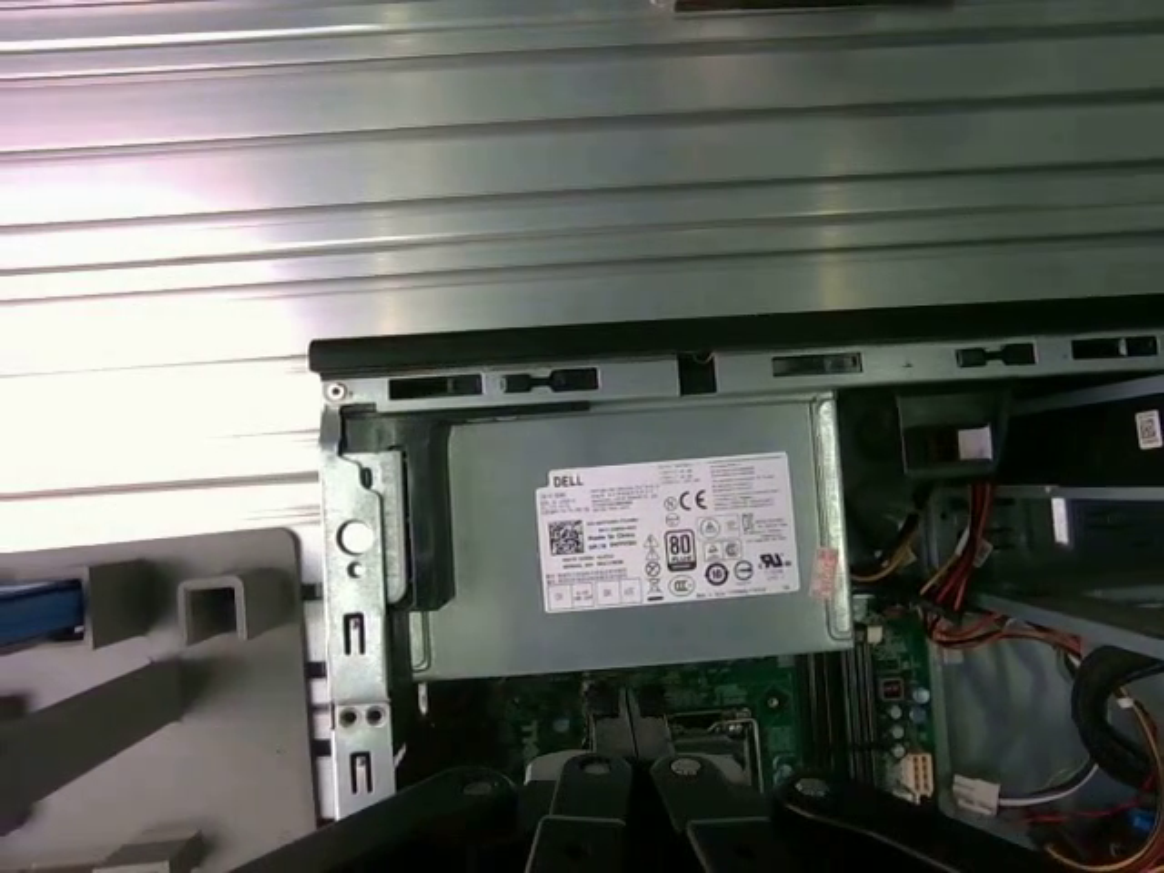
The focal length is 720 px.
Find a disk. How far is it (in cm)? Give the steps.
Pixel: (40, 610)
Opposite edges: (38, 583), (44, 643)
Span in the image = √((44 - 38)² + (643 - 583)²) = 60 px
Physical span ≈ 2.6 cm
Depth = focal length · physical span / span in the image = 720 · 2.6 / 60 = 31.2 cm
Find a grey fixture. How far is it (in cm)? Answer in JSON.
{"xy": [239, 710], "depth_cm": 35.8}
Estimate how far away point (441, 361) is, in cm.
20.7
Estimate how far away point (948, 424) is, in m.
0.224
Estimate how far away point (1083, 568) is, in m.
0.363
